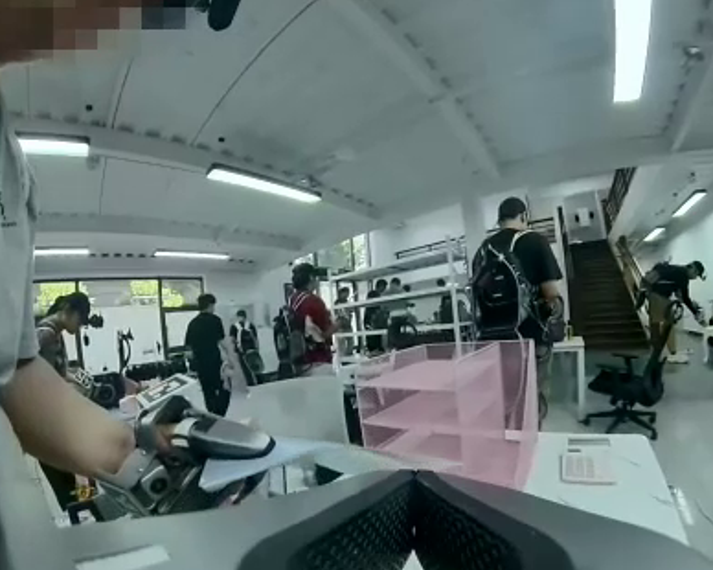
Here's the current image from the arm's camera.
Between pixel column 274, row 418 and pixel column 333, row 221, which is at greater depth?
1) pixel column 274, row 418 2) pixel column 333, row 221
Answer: 2
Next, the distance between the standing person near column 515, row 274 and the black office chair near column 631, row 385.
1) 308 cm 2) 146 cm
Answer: 2
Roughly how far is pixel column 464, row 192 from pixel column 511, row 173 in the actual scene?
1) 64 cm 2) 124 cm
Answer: 1
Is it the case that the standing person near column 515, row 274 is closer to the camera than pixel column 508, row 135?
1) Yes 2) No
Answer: 1
